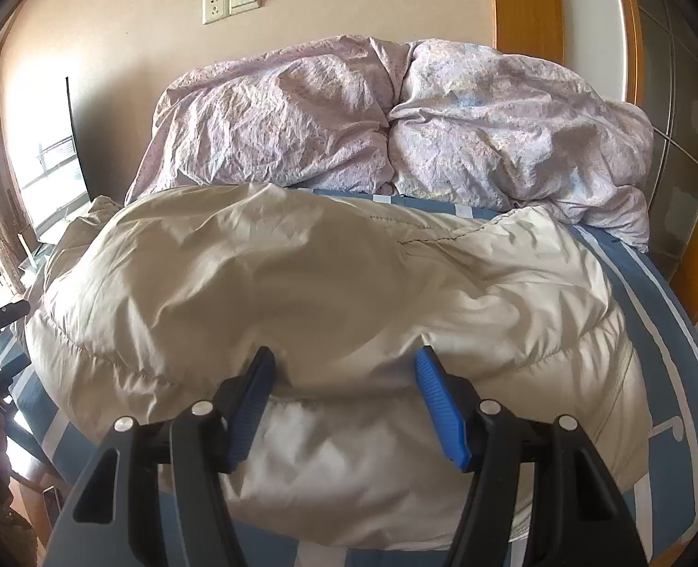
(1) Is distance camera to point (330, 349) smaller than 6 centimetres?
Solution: no
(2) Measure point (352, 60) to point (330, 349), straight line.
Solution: 50.9 centimetres
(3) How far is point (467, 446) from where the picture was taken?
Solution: 6.2 centimetres
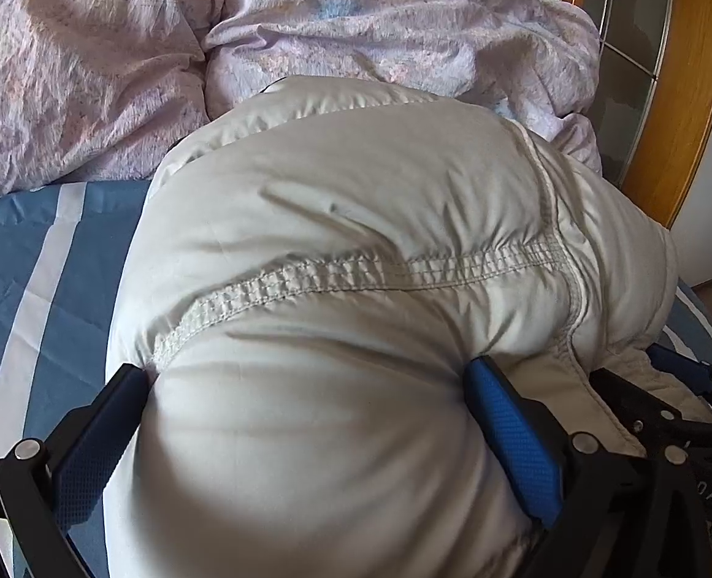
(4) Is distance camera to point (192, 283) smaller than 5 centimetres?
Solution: no
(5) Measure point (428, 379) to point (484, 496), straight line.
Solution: 3.8 centimetres
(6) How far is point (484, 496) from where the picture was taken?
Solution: 8.5 centimetres
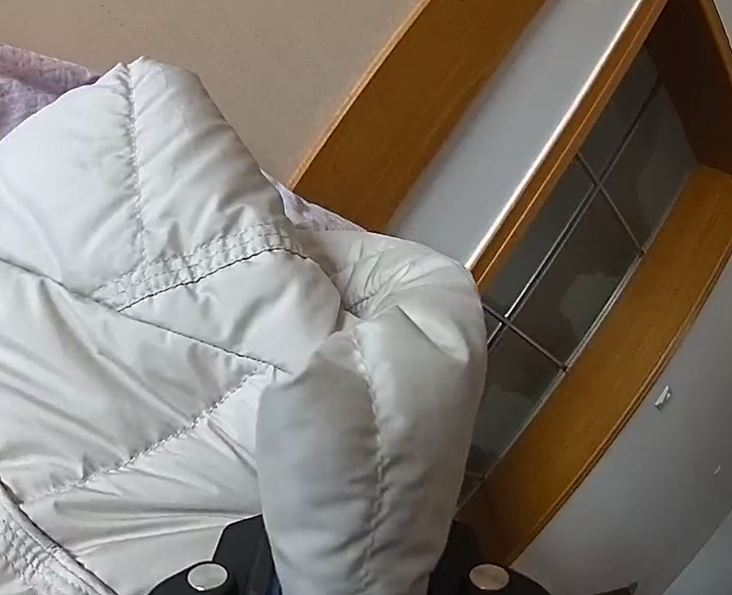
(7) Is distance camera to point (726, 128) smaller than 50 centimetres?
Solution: no
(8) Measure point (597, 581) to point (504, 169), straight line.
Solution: 230.1 centimetres
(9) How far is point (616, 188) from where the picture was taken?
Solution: 147.0 centimetres
